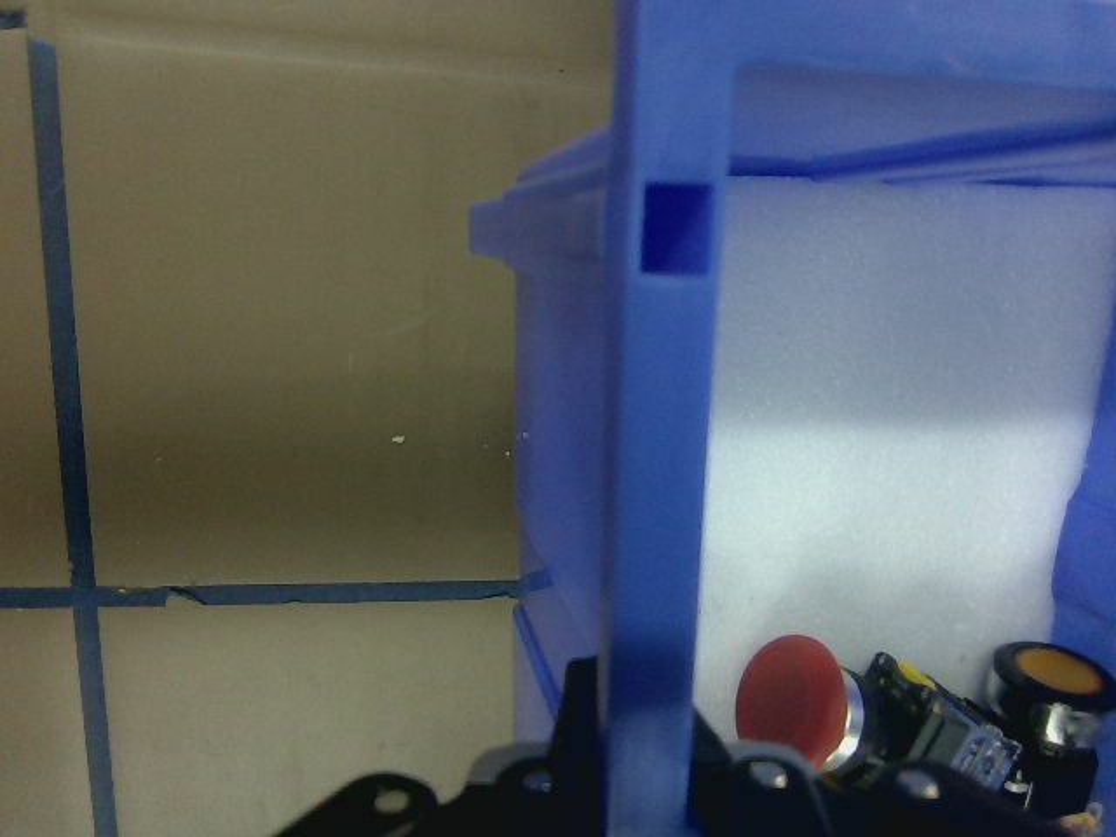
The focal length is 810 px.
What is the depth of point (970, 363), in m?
0.23
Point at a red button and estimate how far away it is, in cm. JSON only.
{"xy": [792, 691], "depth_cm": 21.9}
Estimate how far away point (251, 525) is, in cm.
36.2
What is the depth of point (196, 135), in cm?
32.3
